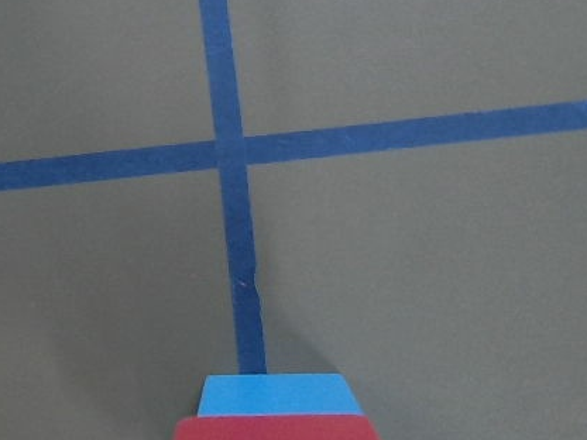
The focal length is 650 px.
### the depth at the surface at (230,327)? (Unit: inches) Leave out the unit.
9.2

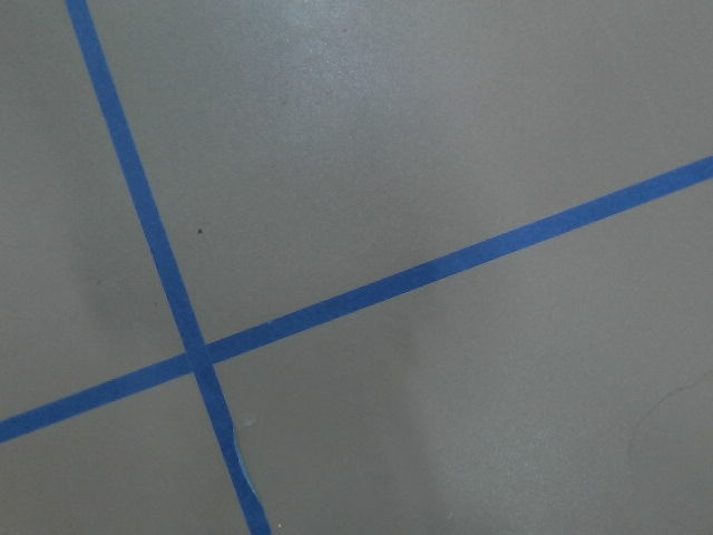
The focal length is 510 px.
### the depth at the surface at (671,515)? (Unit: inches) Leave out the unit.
9.7

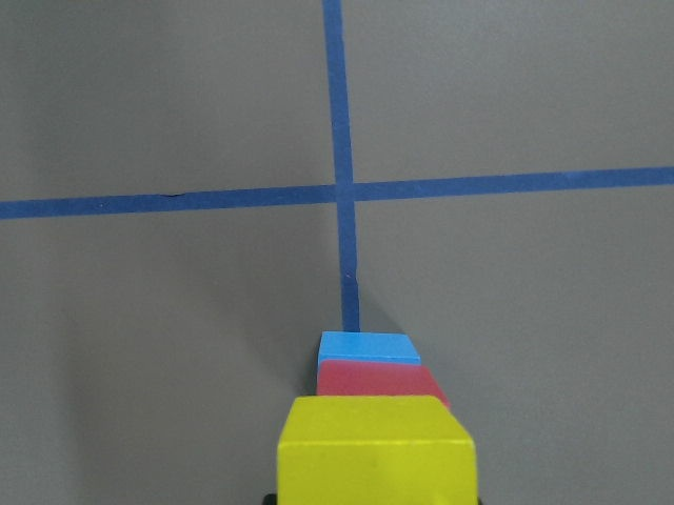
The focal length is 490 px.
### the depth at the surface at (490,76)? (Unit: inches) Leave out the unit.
10.5

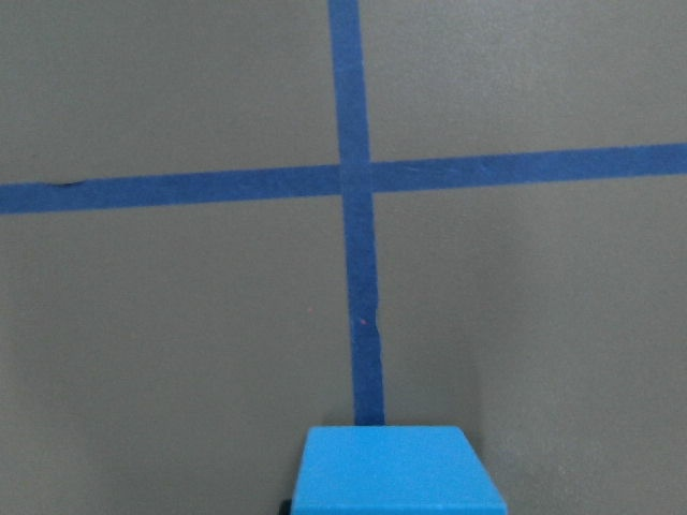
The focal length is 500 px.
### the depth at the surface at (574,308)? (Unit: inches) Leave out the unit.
6.4

